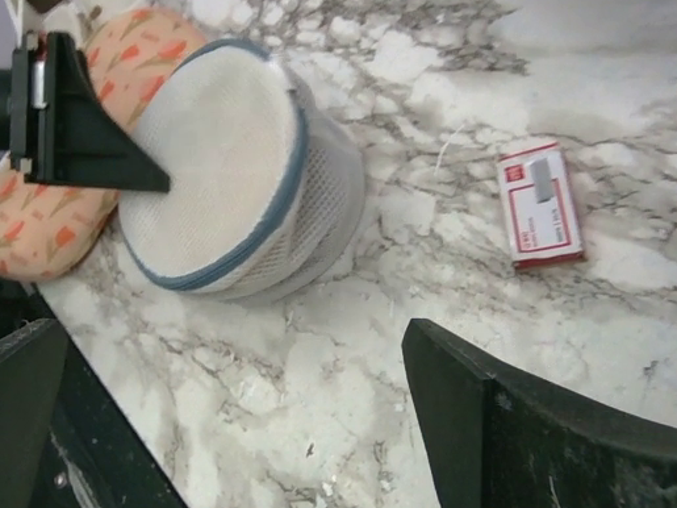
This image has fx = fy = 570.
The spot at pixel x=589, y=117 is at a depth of 0.368 m.
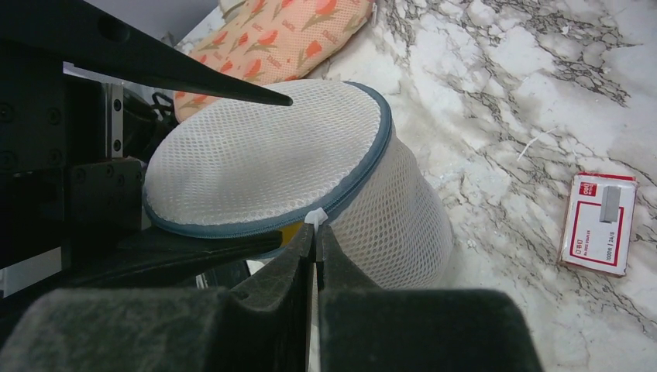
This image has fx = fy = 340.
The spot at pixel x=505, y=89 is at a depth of 0.313 m.
